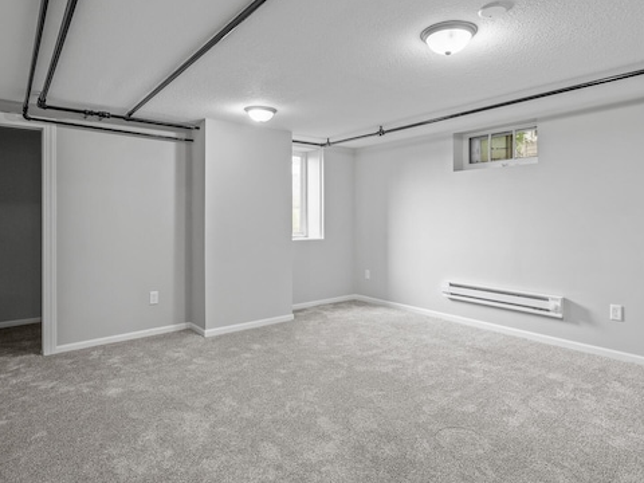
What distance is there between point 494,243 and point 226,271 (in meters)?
2.90

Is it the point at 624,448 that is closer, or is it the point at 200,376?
the point at 624,448

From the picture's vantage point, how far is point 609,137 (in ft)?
11.7

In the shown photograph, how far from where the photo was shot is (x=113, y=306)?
4393 mm

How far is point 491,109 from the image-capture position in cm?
380

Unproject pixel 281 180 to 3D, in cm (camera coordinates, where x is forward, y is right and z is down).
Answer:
(505, -47, -72)

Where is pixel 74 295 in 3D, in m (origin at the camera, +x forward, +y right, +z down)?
(4.18, -2.29, 0.50)

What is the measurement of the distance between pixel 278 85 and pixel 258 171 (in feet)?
5.52

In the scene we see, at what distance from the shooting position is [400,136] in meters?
5.22

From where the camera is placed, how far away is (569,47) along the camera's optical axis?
8.01ft

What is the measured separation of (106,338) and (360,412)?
2824mm

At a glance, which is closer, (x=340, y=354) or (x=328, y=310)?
(x=340, y=354)

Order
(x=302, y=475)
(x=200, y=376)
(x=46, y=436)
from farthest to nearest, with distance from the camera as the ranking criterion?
(x=200, y=376) > (x=46, y=436) > (x=302, y=475)

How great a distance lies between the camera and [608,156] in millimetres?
3603

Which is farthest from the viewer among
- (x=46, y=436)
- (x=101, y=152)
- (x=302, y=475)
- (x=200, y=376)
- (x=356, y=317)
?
(x=356, y=317)

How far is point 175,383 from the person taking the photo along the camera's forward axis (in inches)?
130

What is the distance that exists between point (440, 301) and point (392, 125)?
2.16 meters

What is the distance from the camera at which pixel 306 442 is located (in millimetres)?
2414

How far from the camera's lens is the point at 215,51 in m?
2.62

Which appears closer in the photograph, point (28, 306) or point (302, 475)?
point (302, 475)

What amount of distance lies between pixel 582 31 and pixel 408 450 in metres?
2.44

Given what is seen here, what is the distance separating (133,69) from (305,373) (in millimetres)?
2542

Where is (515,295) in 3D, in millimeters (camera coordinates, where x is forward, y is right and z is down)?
(4304, 1983, 553)
